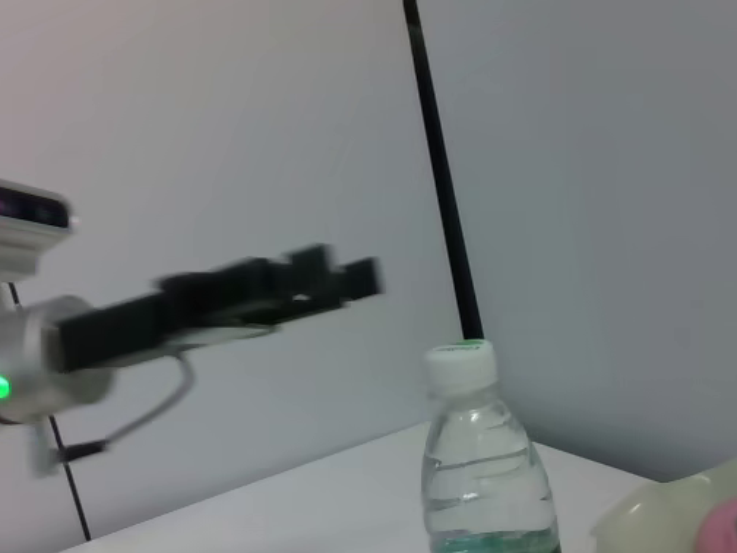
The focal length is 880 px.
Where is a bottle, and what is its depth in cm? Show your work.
Position in the image: (490, 520)
Edge pixels: (431, 539), (554, 515)
Span in the image = √((554 − 431)² + (539 − 515)²) = 125 px
Actual span ≈ 5.7 cm
Depth = focal length × actual span ÷ span in the image = 880 × 5.7 ÷ 125 = 40.1 cm
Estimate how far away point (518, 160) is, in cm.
73.9
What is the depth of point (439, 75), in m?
0.814
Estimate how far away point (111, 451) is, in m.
0.781
